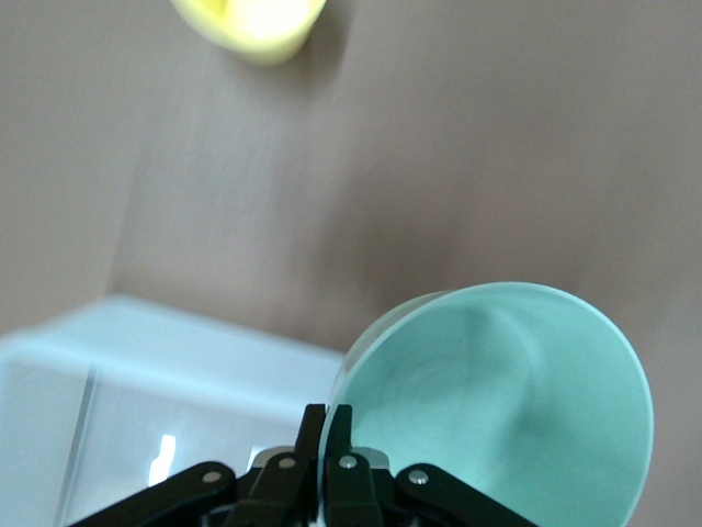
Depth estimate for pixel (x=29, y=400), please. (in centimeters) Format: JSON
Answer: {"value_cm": 29.4}
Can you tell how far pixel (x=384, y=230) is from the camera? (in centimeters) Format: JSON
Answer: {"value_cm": 28.9}
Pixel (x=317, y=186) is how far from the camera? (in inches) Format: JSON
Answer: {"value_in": 10.9}
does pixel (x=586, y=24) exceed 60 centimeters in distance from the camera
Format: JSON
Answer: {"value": false}
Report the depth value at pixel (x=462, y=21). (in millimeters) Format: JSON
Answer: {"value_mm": 260}
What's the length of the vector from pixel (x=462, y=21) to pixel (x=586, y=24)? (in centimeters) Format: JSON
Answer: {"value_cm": 8.0}
